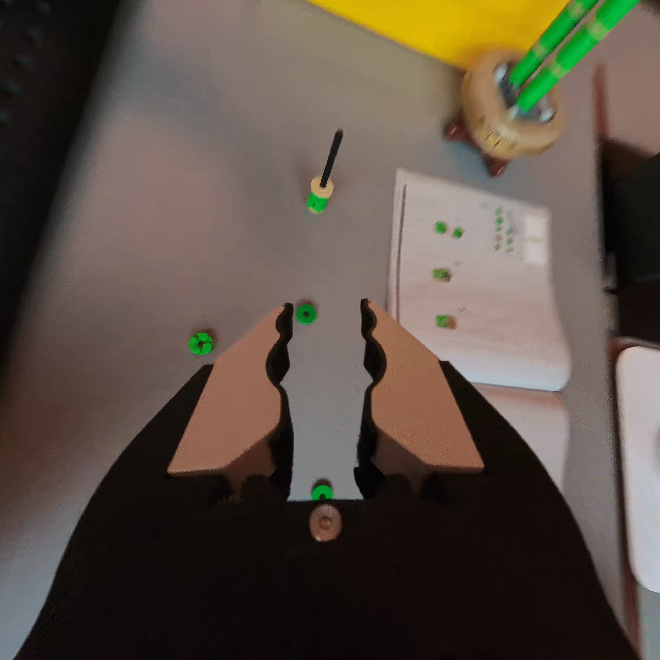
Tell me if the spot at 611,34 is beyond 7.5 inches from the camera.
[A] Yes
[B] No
[A] Yes
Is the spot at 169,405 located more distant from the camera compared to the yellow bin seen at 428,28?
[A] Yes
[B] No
[B] No
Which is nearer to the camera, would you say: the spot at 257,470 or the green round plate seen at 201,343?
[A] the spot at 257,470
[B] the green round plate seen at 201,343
[A] the spot at 257,470
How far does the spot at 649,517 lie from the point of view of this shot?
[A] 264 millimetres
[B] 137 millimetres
[A] 264 millimetres
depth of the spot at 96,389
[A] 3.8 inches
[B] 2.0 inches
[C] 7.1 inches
[C] 7.1 inches
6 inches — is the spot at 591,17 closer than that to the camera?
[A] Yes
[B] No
[B] No
